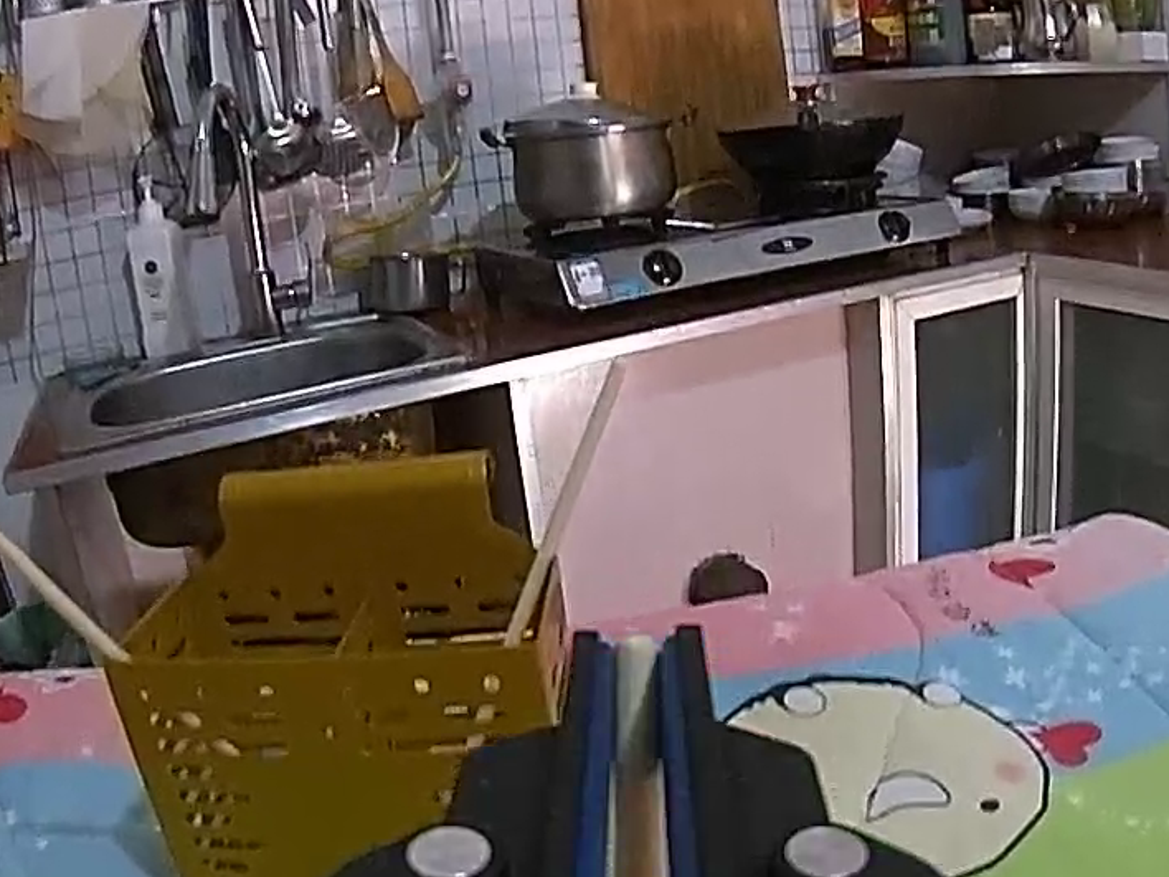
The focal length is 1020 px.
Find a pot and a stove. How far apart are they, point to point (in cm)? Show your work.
Pot: pixel (593, 159), depth: about 142.3 cm
Stove: pixel (585, 265), depth: about 133.5 cm
Gap in the image plane: about 16.4 cm
Depth gap = 142.3 - 133.5 = 8.8 cm
Total distance = sqrt(gap in the image plane^2 + depth gap^2) = sqrt(16.4^2 + 8.8^2) = 18.6 cm
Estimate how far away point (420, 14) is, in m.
1.64
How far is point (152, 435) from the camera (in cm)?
106.3
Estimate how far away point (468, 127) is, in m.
1.69
